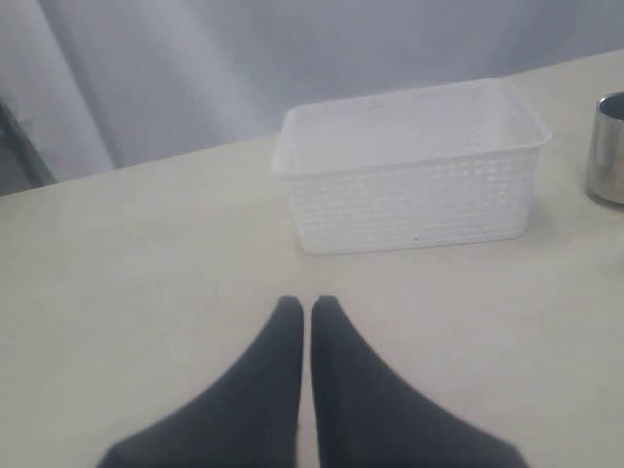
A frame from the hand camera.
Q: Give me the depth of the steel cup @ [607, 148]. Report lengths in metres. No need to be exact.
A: 0.39m
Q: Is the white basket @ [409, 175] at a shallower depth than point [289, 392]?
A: no
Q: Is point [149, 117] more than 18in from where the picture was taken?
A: yes
